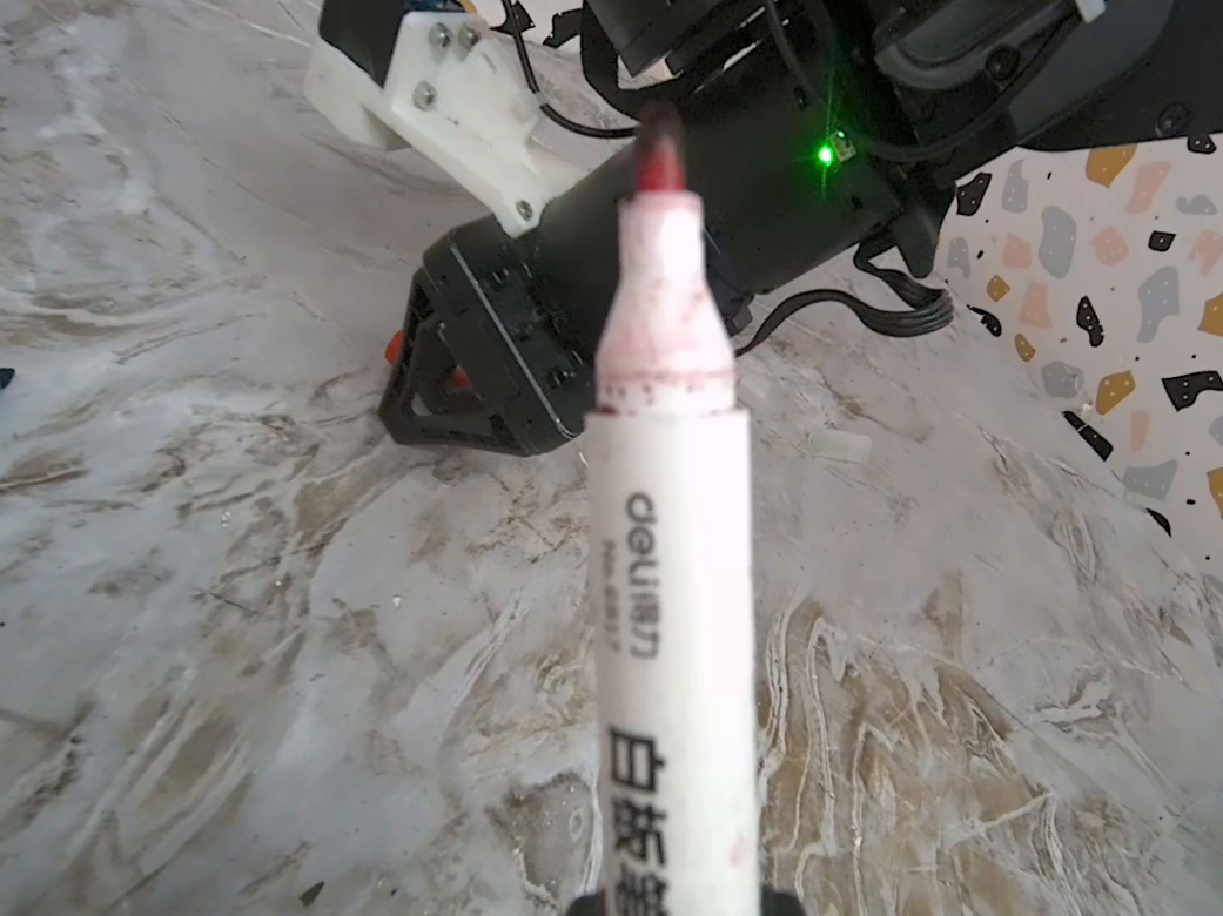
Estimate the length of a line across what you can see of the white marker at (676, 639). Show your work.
Physical size ≈ 1.2 cm
Edge pixels: (598, 643), (752, 637)
Apparent size = sqrt((752 - 598)^2 + (643 - 637)^2) = 154 px
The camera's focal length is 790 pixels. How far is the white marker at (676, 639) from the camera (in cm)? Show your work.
Distance = focal length * physical size / apparent size = 790 * 1.2 / 154 = 6.2 cm
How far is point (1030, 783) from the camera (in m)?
0.369
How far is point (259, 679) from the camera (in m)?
0.233
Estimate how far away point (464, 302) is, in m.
0.230
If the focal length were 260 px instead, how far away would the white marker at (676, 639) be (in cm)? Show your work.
Distance = focal length * physical size / apparent size = 260 * 1.2 / 154 = 2.0 cm
